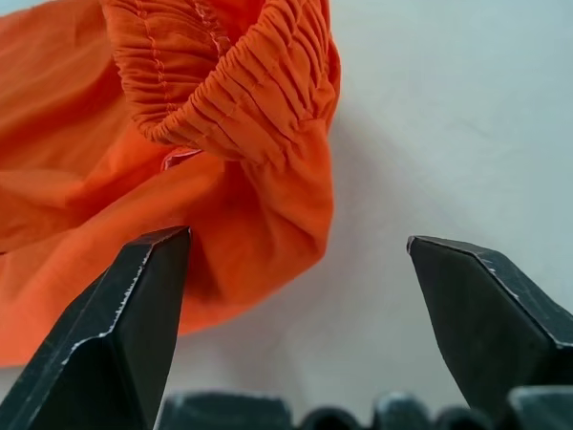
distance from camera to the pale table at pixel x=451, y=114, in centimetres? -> 17.3 centimetres
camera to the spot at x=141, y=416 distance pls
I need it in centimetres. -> 6.4 centimetres
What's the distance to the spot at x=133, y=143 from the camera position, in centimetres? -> 13.1 centimetres
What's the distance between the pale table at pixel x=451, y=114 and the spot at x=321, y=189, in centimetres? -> 10.9 centimetres
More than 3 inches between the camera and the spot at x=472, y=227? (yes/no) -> yes
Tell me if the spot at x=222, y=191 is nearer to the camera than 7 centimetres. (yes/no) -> no
